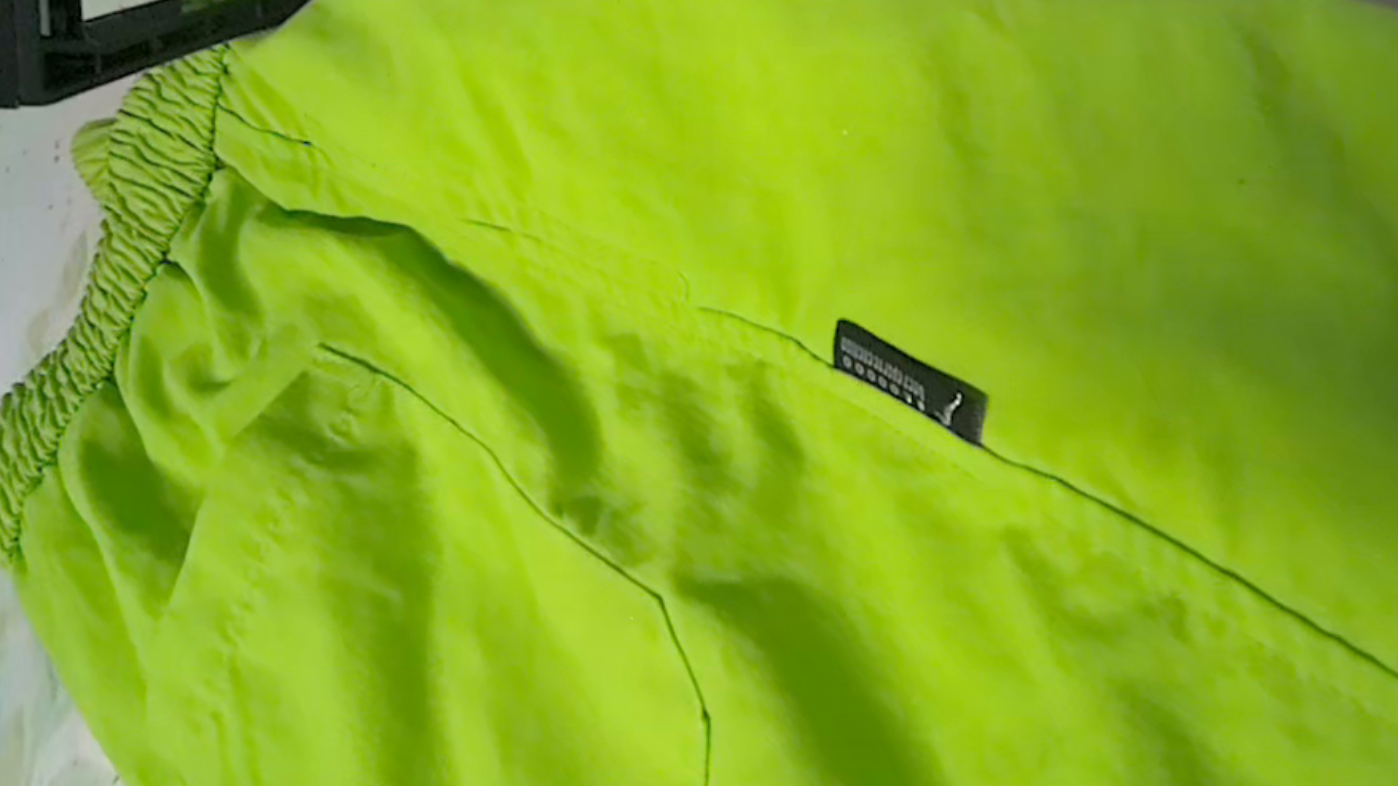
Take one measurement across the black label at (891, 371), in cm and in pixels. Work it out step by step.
Actual size ≈ 3.4 cm
Opposite edges: (836, 343), (983, 420)
Apparent size = sqrt((983 - 836)^2 + (420 - 343)^2) = 166 px
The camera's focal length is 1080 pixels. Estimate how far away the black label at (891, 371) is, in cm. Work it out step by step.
Depth = focal length * actual size / apparent size = 1080 * 3.4 / 166 = 22.1 cm
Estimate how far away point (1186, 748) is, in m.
0.185
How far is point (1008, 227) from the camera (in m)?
0.209
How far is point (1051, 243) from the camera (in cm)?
20.4
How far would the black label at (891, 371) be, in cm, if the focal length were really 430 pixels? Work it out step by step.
Depth = focal length * actual size / apparent size = 430 * 3.4 / 166 = 8.8 cm
